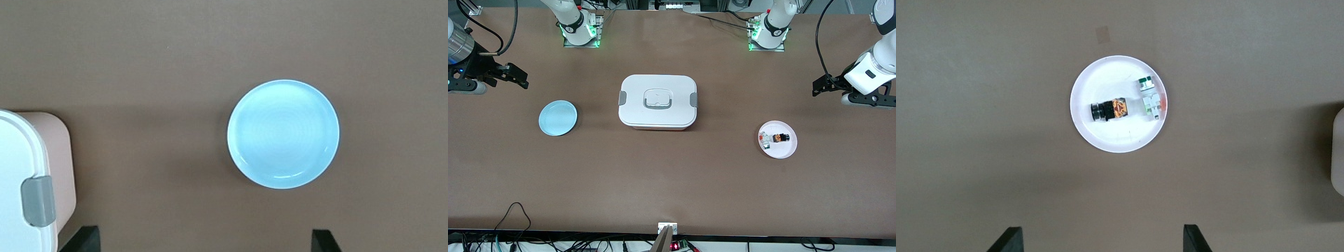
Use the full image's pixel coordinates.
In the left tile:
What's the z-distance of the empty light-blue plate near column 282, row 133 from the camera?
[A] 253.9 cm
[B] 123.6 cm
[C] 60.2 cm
[C]

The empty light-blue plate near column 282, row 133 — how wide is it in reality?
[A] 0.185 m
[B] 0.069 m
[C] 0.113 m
[A]

